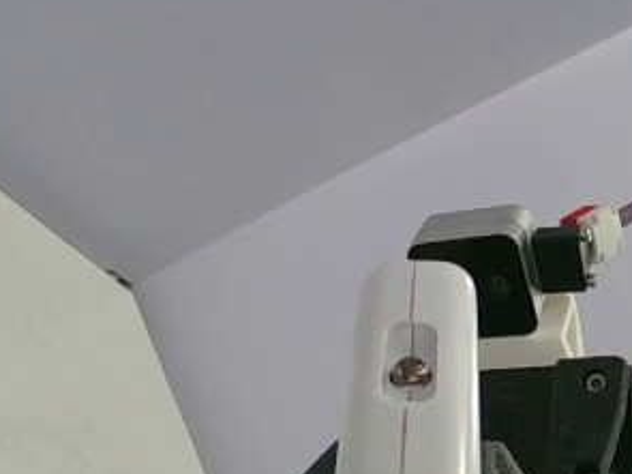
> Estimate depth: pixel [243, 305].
103.2 cm
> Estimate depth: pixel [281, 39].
85.9 cm
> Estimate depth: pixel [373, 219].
103.0 cm
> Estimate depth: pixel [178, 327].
104.6 cm
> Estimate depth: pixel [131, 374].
88.5 cm
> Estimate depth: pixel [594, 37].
103.1 cm
